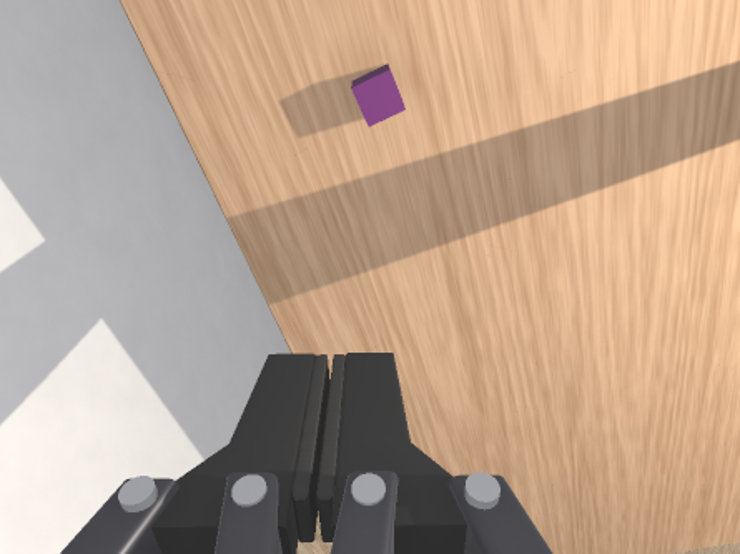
1. The block seen at (378, 95) is how far from the surface at (501, 318)?
(a) 17.5 inches
(b) 9.8 inches
(c) 5.4 inches
b
2. Which sits further from the lens, the block seen at (378, 95) or the surface at (516, 170)?
(a) the surface at (516, 170)
(b) the block seen at (378, 95)
a
3. I'd like the distance from the camera to the surface at (59, 516).
(a) 10.3 inches
(b) 36.1 inches
(c) 5.5 inches
(d) 19.3 inches
d
4. I'd like to know the distance between the surface at (444, 328) and the surface at (516, 170).
(a) 1.4 inches
(b) 6.6 inches
(c) 3.0 inches
(d) 14.3 inches
b
5. I need to know if the surface at (627, 89) is closer than 25 inches to the camera.
(a) No
(b) Yes
b
